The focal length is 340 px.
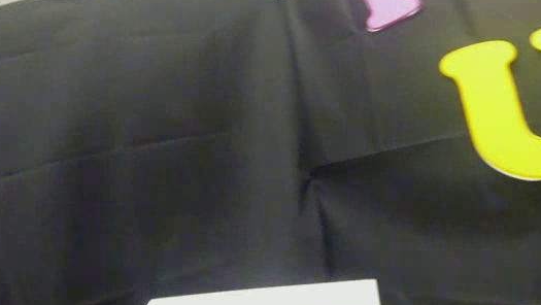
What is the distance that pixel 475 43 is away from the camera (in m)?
0.54

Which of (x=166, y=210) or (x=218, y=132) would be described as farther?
(x=218, y=132)

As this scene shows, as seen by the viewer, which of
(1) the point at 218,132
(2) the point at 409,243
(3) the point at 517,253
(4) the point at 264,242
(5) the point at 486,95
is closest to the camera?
(3) the point at 517,253

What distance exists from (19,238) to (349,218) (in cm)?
90.1

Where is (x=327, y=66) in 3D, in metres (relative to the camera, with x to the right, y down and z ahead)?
(0.146, -0.273, 0.868)

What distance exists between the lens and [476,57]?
536 millimetres

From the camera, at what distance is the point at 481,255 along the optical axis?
496 mm

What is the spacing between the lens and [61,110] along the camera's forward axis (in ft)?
2.70

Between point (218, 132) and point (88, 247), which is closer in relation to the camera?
point (88, 247)

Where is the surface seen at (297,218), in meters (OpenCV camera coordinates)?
(0.075, 0.212, 0.908)

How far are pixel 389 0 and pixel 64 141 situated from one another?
94.1cm

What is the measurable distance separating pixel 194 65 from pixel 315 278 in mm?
847

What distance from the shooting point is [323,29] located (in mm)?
883

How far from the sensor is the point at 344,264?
0.78 metres

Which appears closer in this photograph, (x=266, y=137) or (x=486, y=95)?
(x=486, y=95)

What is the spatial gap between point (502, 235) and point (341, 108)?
513mm

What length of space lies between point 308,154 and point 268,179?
0.456ft

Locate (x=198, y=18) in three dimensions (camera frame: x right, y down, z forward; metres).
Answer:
(-0.261, -0.565, 1.084)

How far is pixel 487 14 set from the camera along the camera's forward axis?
0.51 m

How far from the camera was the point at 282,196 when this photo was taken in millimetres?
915

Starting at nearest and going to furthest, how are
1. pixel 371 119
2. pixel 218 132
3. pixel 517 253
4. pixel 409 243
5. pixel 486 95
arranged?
pixel 517 253 < pixel 486 95 < pixel 409 243 < pixel 371 119 < pixel 218 132

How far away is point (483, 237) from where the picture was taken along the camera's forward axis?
19.65 inches

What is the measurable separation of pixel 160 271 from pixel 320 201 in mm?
503
